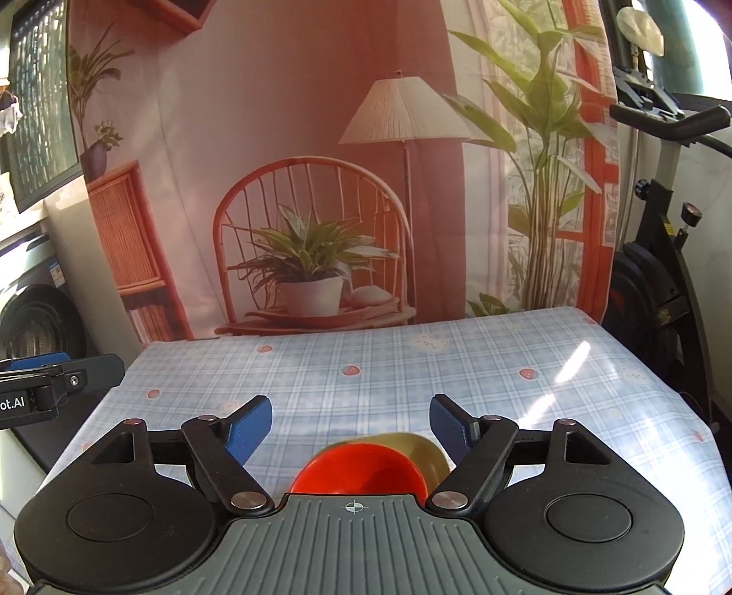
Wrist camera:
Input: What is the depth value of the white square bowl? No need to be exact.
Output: not in frame
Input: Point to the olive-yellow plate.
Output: 423,451
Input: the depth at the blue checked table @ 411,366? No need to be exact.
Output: ~52 centimeters
